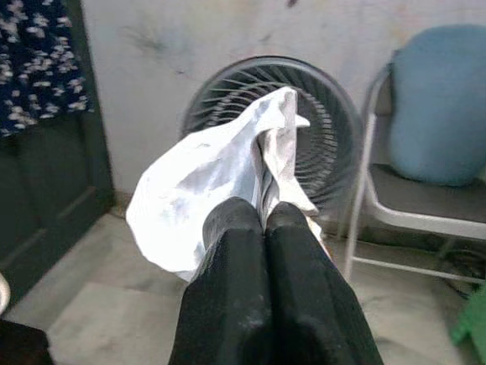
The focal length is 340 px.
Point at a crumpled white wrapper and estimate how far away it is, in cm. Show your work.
Location: (221, 172)
Endpoints: (126, 218), (294, 165)
Span in the image = √((294 - 126)² + (218 - 165)²) = 176 px
Physical span ≈ 5.9 cm
Depth = focal length · physical span / span in the image = 340 · 5.9 / 176 = 11.4 cm
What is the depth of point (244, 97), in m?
0.478
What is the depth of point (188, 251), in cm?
11.1
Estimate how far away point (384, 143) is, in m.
1.054
